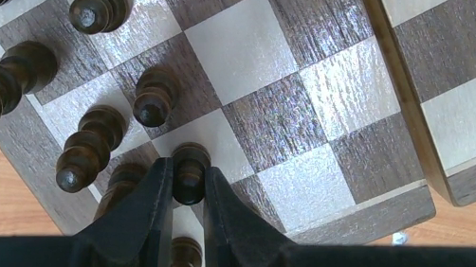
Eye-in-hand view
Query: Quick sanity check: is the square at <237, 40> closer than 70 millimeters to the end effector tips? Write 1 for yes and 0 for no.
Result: 1
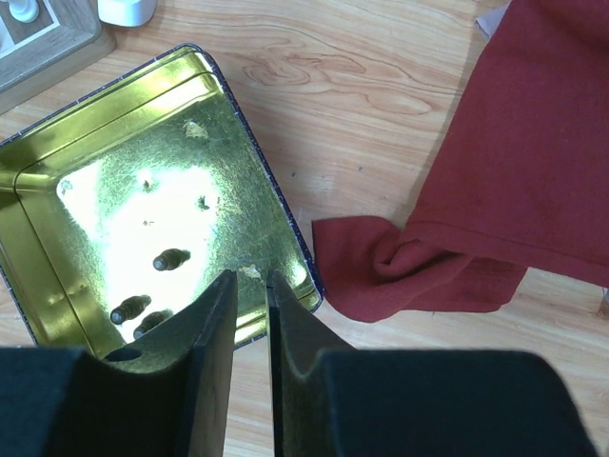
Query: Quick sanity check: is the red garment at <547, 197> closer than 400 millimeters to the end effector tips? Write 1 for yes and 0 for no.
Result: 1
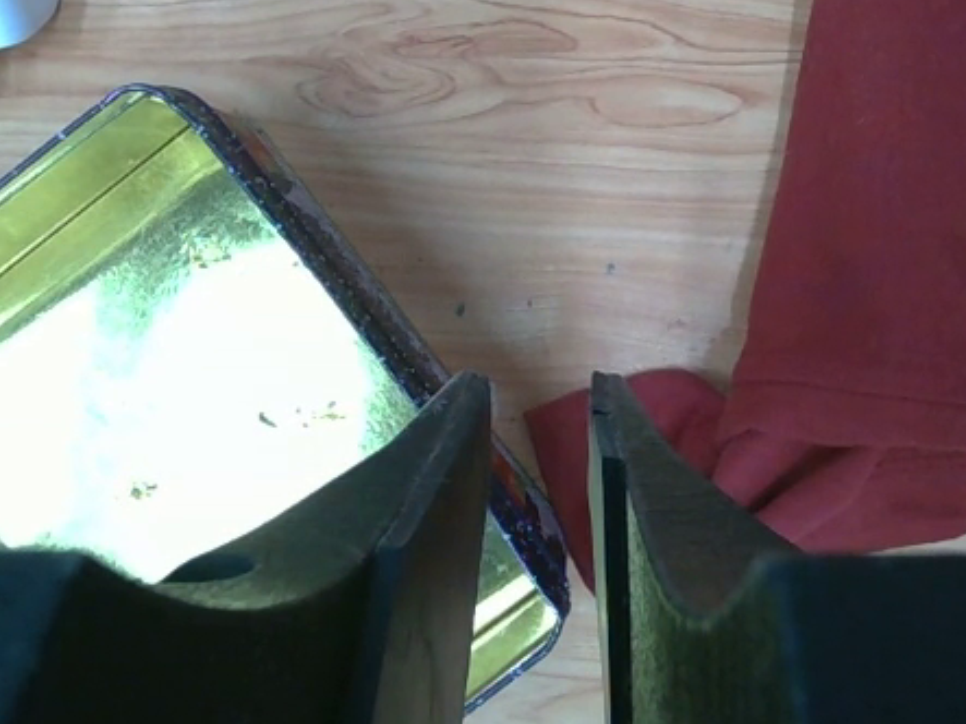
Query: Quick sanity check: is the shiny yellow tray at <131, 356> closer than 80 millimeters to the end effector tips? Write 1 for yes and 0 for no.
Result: 0
